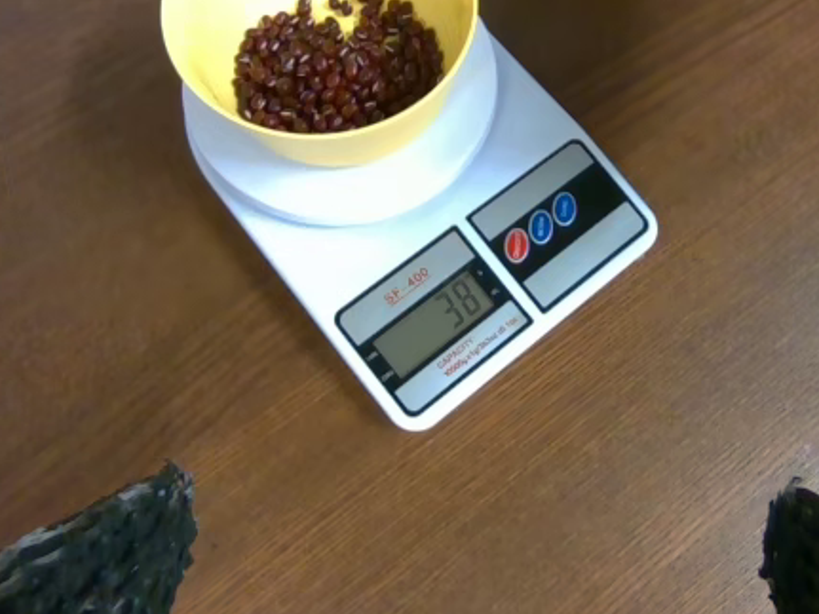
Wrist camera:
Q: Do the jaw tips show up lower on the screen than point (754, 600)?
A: no
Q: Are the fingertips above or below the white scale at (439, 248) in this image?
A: below
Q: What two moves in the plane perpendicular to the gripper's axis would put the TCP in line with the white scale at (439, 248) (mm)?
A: left: 22 millimeters, down: 29 millimeters
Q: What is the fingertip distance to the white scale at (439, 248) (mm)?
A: roughly 189 millimeters
